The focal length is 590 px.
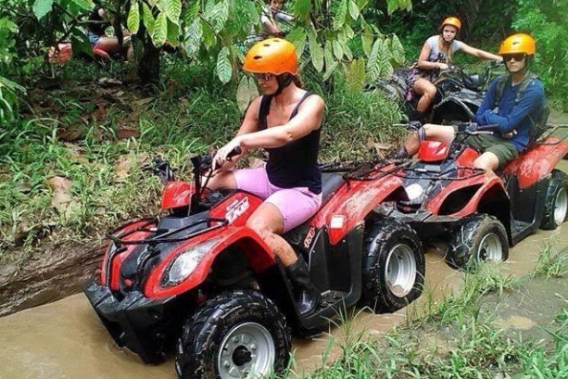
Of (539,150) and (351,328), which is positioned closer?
(351,328)

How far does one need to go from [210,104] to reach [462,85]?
3.83m

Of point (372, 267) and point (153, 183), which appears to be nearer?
point (372, 267)

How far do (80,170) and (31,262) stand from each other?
3.21ft

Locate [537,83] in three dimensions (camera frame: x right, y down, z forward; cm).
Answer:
(232, -96, 542)

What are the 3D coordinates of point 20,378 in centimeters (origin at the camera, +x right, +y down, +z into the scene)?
(-149, 107, 337)

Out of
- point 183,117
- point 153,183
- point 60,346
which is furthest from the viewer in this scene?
point 183,117

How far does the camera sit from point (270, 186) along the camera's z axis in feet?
12.8

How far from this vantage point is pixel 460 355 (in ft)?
9.09

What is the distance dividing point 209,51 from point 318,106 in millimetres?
1550

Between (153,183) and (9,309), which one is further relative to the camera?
(153,183)

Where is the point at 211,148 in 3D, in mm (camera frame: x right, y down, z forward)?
(-682, -384, 5612)

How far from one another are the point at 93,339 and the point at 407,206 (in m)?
2.55

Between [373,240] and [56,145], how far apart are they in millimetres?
2849

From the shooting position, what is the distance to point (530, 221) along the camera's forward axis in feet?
18.4

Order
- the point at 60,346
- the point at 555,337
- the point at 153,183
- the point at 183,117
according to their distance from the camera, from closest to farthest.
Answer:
the point at 555,337 → the point at 60,346 → the point at 153,183 → the point at 183,117

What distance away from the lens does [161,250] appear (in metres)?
3.30

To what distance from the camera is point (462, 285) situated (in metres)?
3.67

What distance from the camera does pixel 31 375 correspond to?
11.1 feet

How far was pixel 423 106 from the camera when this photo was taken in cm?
821

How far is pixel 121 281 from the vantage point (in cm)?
338

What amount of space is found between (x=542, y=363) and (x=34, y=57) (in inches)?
211

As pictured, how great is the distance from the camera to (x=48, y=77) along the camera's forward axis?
619 centimetres
